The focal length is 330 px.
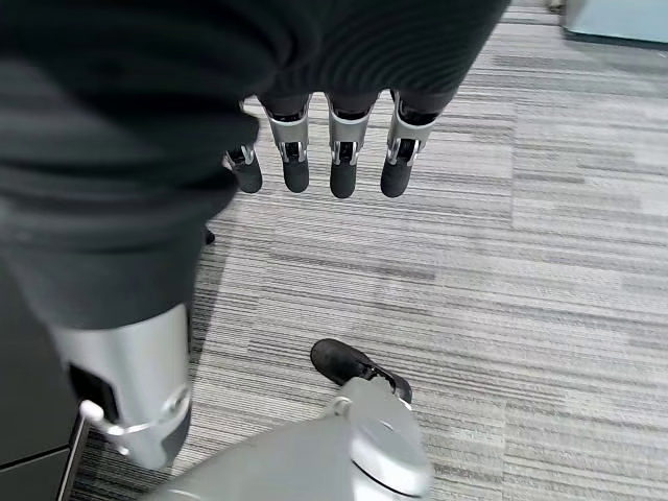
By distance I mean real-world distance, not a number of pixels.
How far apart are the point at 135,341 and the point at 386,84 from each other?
8.2 centimetres

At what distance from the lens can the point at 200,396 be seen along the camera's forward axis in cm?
60.9

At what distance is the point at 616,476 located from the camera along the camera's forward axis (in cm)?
48.4

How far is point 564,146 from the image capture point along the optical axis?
0.64 meters

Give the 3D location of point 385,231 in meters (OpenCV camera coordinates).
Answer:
(0.130, -0.068, 0.638)

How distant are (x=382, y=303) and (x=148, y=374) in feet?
1.80

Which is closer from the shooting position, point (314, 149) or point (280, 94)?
point (280, 94)

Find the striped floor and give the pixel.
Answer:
(543,262)

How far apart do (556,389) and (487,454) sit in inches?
5.91

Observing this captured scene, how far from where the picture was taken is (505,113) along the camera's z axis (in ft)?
2.21

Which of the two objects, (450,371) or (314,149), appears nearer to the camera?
(450,371)

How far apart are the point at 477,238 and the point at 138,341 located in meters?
0.63

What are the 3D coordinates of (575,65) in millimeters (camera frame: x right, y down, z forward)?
(535, -418, 684)

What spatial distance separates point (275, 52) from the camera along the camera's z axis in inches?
2.44

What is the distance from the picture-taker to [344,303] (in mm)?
611

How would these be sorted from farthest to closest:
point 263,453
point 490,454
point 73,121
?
point 490,454 → point 263,453 → point 73,121

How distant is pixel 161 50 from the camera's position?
4.9 cm

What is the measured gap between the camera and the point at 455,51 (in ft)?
0.23
